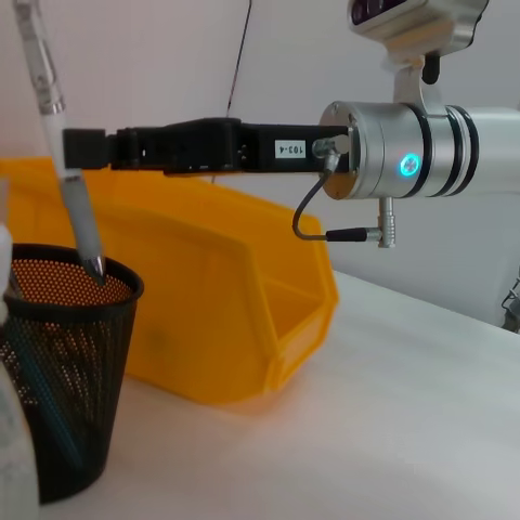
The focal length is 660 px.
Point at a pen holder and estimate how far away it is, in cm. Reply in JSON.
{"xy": [66, 335], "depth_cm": 28.0}
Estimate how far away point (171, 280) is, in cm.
40.8
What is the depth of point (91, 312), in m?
0.281
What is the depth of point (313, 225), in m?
0.511
